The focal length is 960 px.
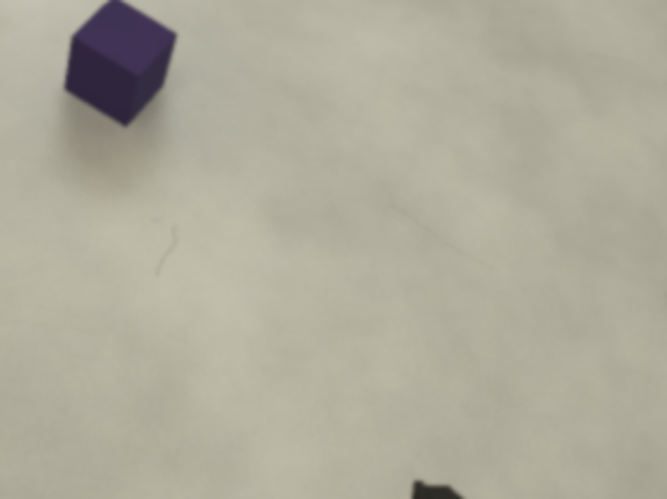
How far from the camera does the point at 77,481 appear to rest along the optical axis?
0.680 ft

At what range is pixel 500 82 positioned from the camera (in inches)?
13.00

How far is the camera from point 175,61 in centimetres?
28.7

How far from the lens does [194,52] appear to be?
0.29m

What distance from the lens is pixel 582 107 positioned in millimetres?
337

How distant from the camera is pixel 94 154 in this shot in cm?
25.8

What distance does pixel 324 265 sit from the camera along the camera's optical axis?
0.26m

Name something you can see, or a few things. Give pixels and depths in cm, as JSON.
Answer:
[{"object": "block", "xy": [119, 61], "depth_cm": 25.1}]

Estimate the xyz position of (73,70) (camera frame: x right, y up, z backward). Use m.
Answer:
(-0.070, 0.048, -0.260)

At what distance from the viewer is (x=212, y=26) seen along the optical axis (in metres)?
0.30
